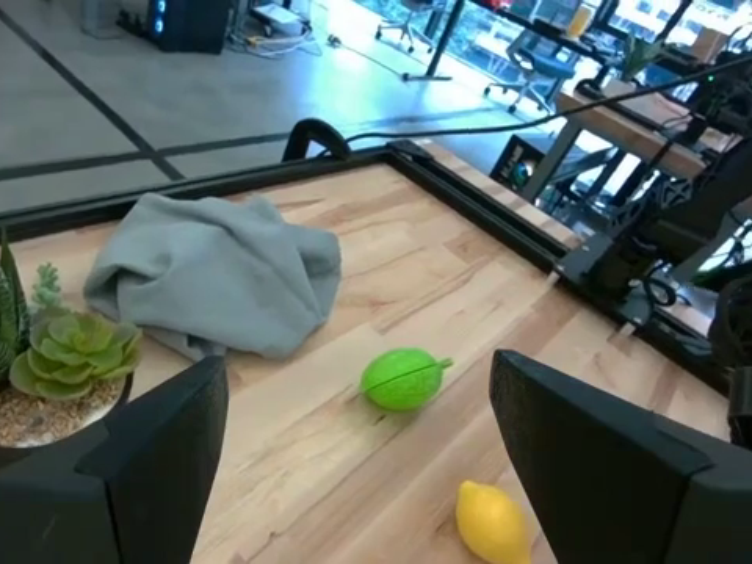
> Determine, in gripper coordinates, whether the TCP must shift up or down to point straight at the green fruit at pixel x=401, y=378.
down
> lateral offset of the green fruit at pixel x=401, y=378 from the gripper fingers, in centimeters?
right: 6.1
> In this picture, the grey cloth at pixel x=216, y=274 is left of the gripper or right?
left
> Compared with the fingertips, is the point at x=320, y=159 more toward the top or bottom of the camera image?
top
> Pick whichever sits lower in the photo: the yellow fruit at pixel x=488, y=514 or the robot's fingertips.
the yellow fruit at pixel x=488, y=514
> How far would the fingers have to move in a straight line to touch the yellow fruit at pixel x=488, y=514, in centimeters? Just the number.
27.9
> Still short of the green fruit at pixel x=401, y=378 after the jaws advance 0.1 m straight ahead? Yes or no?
yes
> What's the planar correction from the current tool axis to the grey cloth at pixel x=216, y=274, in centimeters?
left: 8.5 / down: 7.2
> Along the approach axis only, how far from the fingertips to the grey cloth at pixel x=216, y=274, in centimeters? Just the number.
28.2
